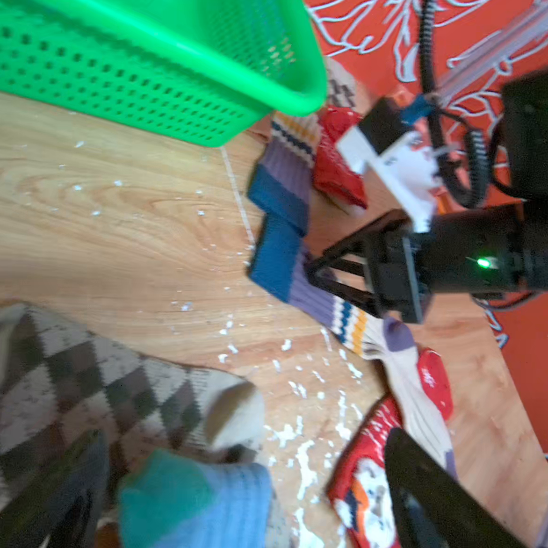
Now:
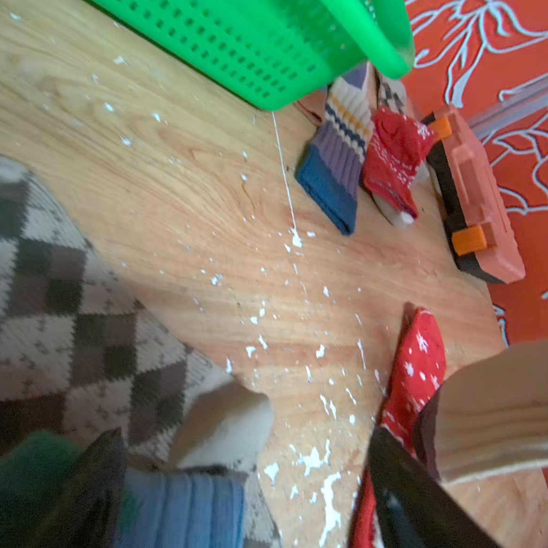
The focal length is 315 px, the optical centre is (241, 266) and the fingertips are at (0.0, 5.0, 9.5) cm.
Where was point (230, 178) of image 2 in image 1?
[188, 217]
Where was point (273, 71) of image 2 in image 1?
[209, 122]
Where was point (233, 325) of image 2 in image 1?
[205, 340]
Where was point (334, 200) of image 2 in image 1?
[286, 210]
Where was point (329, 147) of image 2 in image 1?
[277, 162]
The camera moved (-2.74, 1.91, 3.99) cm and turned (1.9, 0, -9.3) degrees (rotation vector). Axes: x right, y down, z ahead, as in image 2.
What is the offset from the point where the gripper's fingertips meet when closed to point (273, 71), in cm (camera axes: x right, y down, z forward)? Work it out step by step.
Match in image 1: (209, 122)
Lens distortion: small
With the camera's turn undone = (209, 122) rotated by (-1.9, 0, 9.3) degrees = (232, 131)
Shift in y = 131 - 71 = 60 px
Pixels from centre = 131 - 266 = -135 px
Depth = (focal length * move down - pixels from centre * move ahead) / shift = (315 * 1.91 - (-135) * 3.99) / 60 = (601.65 - (-538.65)) / 60 = 1140.3 / 60 = 19.0 cm
Right of the camera: about 1.9 cm
Down from the camera: about -11.0 cm
Offset = (right, down, depth) - fingertips = (1.9, -11.0, 19.0) - (0.0, 5.0, 9.5) = (1.9, -16.0, 9.5) cm
Between the fingers? no
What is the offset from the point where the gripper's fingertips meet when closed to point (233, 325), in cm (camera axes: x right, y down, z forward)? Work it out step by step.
Match in image 1: (205, 340)
Lens distortion: small
With the camera's turn undone = (205, 340) rotated by (-1.9, 0, 9.3) degrees = (192, 344)
Shift in x = 192 - 233 = -41 px
Pixels from centre = 192 - 241 = -49 px
Depth = (focal length * move right - pixels from centre * move ahead) / shift = (315 * (-2.74) - (-49) * 3.99) / (-41) = (-863.1 - (-195.51)) / (-41) = -667.59 / (-41) = 16.3 cm
Right of the camera: about -0.4 cm
Down from the camera: about 2.9 cm
Offset = (right, down, depth) - fingertips = (-0.4, 2.9, 16.3) - (0.0, 5.0, 9.5) = (-0.4, -2.1, 6.8) cm
Between the fingers? no
